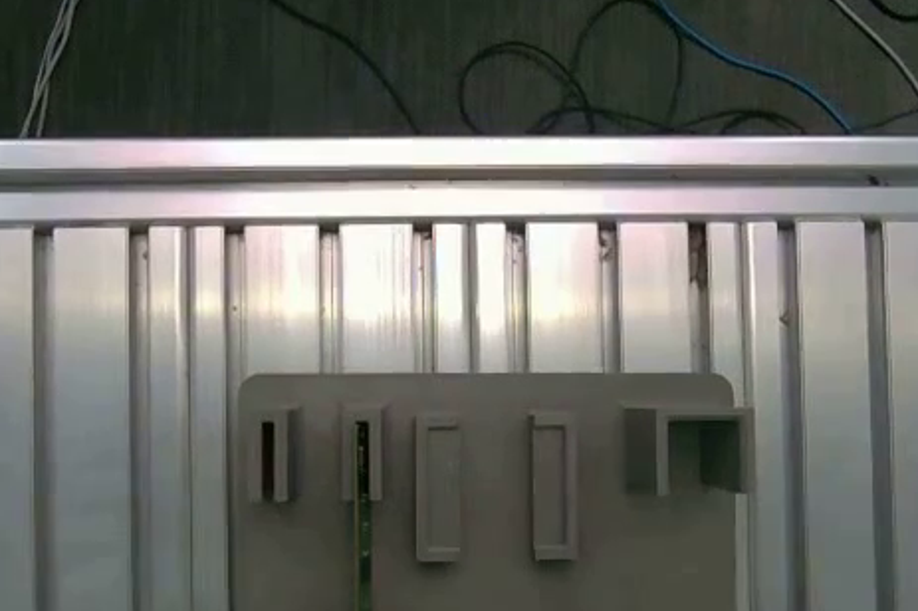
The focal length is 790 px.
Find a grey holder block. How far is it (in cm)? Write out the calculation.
Position in the image: (437, 431)
Edges: (439, 415), (439, 562)
Size in pixels = 562 - 415 = 147 px
Real size ≈ 5.8 cm
Distance from the camera = focal length × real size / size in pixels = 790 × 5.8 / 147 = 31.2 cm
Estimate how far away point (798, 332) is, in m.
0.345
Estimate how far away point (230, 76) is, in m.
1.163
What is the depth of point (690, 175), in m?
0.345
